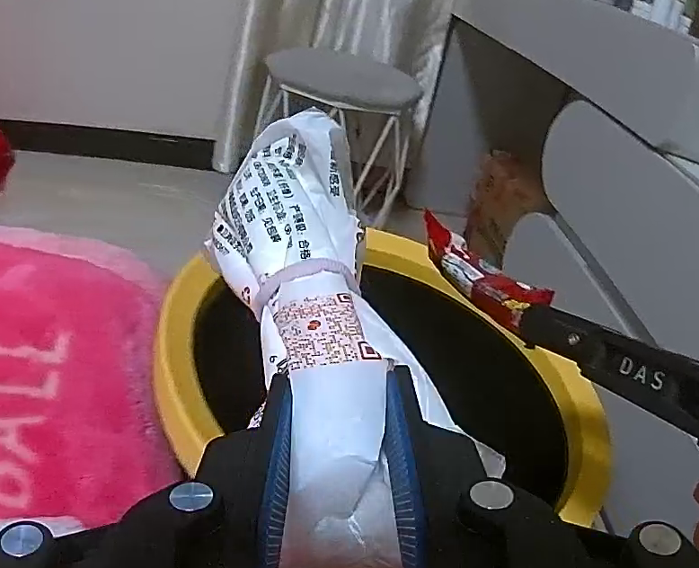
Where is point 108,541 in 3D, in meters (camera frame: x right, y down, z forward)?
(-0.036, 0.040, 0.072)

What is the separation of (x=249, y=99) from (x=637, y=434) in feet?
3.41

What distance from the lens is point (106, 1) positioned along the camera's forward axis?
3.983 feet

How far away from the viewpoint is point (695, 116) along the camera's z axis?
1.758 feet

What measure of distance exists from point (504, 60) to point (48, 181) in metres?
1.28

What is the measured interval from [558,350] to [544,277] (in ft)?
2.02

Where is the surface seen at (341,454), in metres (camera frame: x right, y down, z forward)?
(-0.001, 0.035, 0.109)

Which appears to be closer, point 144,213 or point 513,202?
point 513,202

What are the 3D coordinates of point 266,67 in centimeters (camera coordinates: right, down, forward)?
(-18.7, -48.9, 118.0)

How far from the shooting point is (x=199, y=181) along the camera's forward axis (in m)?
1.50

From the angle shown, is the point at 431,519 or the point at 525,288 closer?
the point at 431,519

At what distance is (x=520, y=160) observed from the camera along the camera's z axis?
128.8 centimetres

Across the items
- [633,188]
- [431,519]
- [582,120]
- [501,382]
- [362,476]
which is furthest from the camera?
[582,120]

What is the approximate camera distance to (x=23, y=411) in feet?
0.81

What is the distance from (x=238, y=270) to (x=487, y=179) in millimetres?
1207

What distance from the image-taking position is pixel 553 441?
0.33 m

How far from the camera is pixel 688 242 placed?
520mm

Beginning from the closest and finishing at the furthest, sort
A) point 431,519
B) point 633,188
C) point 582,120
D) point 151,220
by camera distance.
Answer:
point 431,519, point 633,188, point 582,120, point 151,220

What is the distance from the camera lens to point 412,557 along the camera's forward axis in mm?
76

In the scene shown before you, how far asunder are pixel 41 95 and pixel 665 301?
5.127 feet

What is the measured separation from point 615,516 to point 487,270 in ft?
1.52

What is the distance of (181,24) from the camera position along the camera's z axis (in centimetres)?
128.8

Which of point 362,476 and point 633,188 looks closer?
point 362,476
